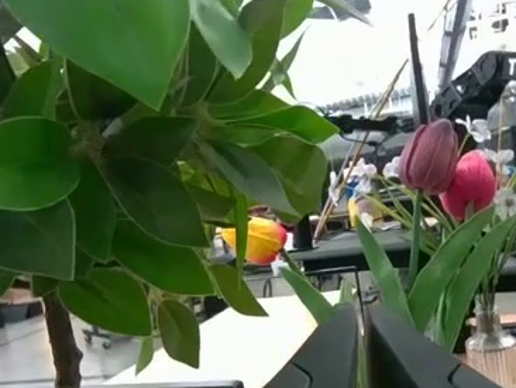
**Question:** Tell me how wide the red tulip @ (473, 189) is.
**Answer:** 0.041 m

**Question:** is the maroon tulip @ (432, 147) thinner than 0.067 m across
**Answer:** yes

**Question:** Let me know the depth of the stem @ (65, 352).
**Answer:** 0.173 m

